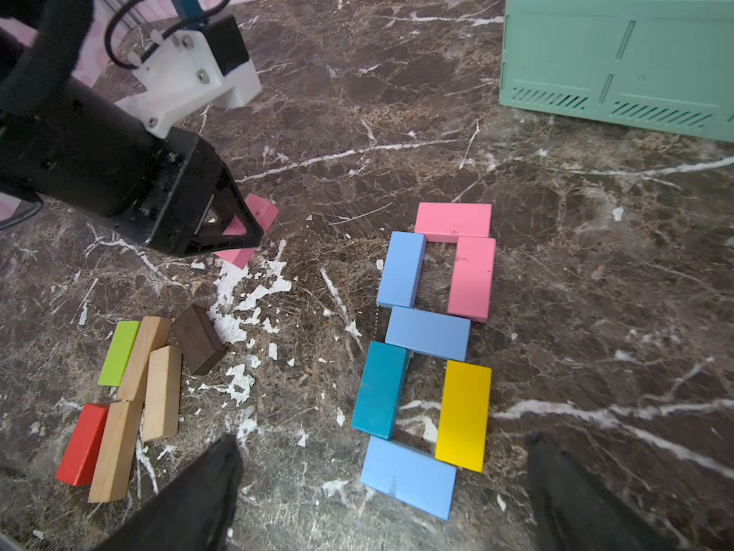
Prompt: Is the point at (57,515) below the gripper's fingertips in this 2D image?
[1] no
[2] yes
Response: 2

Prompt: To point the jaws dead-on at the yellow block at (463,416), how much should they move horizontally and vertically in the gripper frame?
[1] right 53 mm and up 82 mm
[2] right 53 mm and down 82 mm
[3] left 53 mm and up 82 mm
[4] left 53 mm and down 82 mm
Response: 2

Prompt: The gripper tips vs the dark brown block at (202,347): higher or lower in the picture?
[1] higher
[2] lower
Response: 2

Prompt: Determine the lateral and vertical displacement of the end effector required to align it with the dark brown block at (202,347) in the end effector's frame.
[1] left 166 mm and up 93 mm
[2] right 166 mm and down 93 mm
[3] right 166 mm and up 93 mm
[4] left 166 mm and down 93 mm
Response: 4

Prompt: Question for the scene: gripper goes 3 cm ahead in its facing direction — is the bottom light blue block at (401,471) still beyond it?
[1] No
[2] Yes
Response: 2

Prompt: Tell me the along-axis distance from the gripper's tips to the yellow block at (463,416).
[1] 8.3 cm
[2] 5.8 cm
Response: 1

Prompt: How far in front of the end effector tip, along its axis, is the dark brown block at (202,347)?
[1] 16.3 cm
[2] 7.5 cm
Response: 1

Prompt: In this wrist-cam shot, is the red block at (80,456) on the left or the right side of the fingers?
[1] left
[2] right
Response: 1

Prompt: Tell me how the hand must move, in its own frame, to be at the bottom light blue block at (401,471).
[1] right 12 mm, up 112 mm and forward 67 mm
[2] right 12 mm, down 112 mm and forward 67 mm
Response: 2

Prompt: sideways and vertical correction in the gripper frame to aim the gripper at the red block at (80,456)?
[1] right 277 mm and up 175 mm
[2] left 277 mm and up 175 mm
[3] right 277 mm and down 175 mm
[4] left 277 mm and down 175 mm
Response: 4

